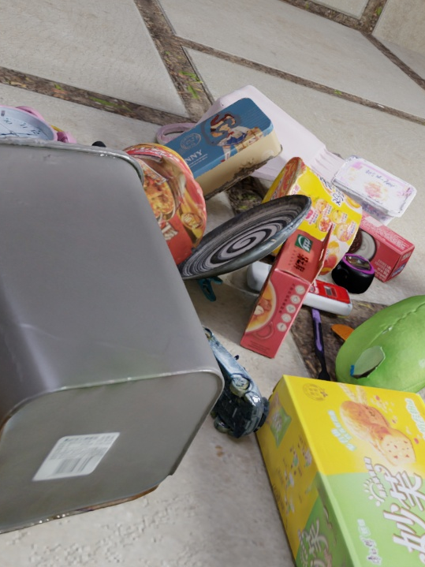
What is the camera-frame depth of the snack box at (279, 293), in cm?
79.1
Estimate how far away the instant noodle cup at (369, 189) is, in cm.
122.6
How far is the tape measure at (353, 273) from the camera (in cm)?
98.4
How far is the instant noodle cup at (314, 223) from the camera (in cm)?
95.4
